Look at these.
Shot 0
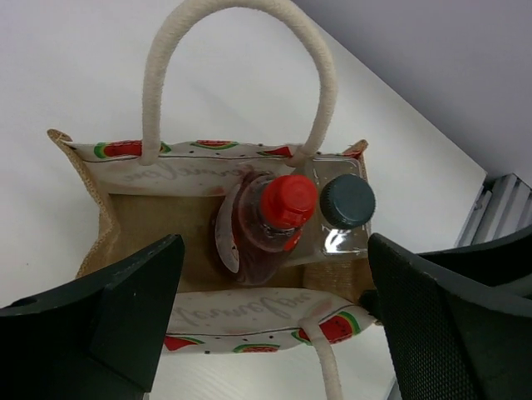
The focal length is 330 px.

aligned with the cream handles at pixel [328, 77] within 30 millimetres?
No
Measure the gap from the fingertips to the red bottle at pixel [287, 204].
About 28 millimetres
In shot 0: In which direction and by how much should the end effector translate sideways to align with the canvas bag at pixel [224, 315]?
38 millimetres left
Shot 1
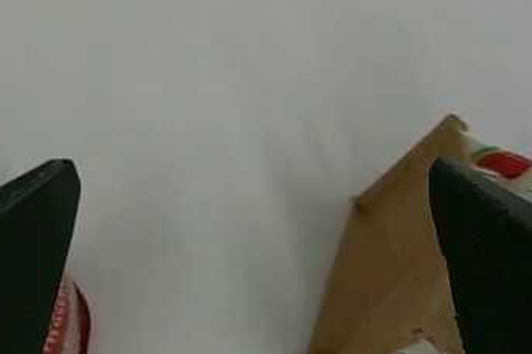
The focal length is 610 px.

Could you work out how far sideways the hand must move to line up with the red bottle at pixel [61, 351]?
89 millimetres left
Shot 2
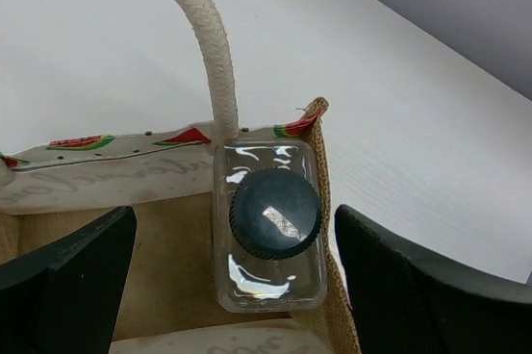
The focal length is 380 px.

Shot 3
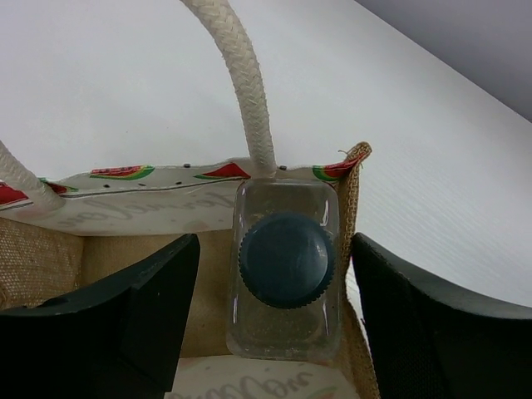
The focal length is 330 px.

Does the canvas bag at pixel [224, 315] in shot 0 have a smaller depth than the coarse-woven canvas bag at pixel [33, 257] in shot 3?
No
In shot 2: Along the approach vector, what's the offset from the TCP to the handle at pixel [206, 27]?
About 33 millimetres
